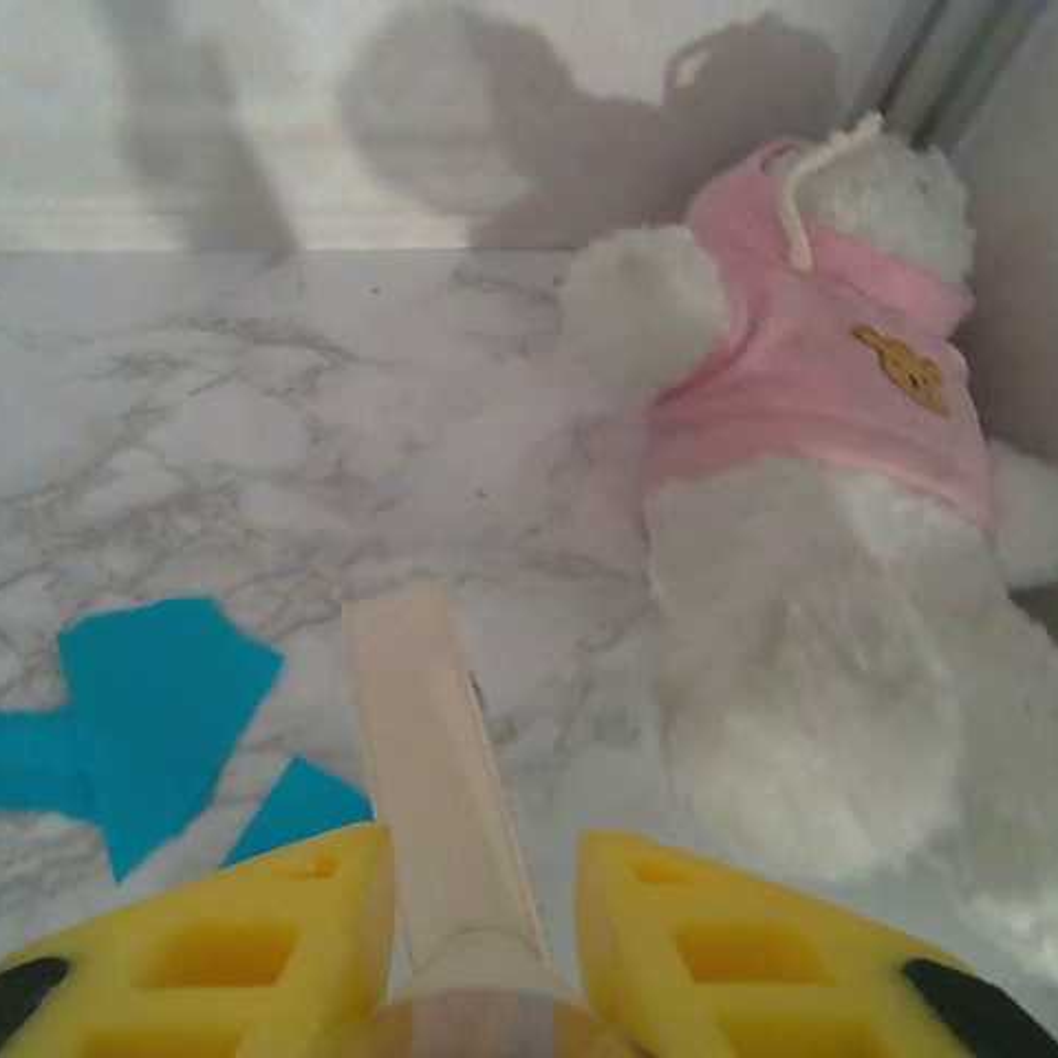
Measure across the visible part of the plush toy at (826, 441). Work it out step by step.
Physical span ≈ 26.4 cm
Edge pixels: (744, 162), (967, 915)
Apparent span = √((967 - 744)² + (915 - 162)²) = 785 px
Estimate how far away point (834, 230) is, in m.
0.295
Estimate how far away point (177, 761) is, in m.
0.261
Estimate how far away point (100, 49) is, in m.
0.302
